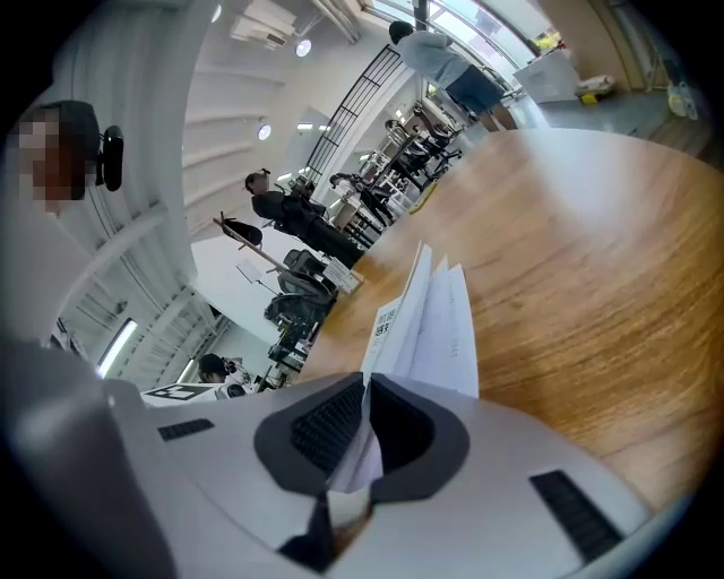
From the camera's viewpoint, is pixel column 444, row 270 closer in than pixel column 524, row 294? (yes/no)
no

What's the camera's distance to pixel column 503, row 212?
20 cm

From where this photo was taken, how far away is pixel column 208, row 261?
267 cm

